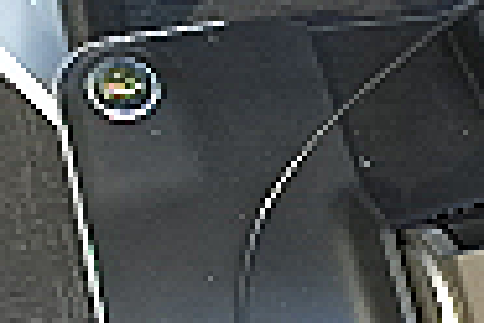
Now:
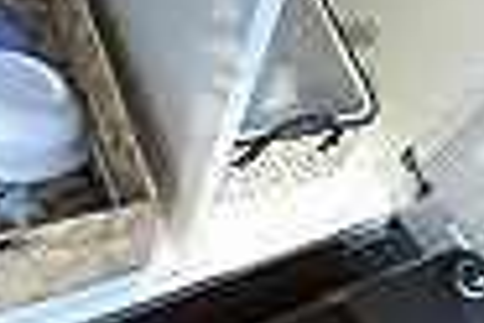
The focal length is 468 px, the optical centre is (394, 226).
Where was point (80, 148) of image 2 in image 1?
out of view
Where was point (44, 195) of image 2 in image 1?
out of view
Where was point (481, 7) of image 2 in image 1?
out of view
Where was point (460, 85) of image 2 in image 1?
out of view
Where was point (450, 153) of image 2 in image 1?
out of view
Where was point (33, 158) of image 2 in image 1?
out of view
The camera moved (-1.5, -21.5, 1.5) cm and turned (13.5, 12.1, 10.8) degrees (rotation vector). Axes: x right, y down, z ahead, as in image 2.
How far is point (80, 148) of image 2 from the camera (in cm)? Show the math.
Same point in image 1: out of view, so can't triangulate
Depth by eye ~ 59.6 cm
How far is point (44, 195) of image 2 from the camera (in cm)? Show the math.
Same point in image 1: out of view, so can't triangulate
Depth by eye ~ 59.1 cm
